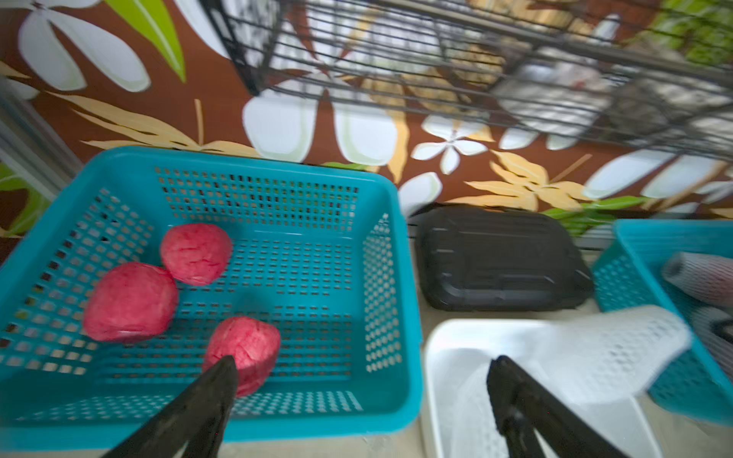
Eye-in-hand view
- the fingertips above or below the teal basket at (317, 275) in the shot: below
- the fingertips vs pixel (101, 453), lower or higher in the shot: higher
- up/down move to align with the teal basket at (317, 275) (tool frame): down 0.134 meters
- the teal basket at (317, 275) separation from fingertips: 0.276 meters
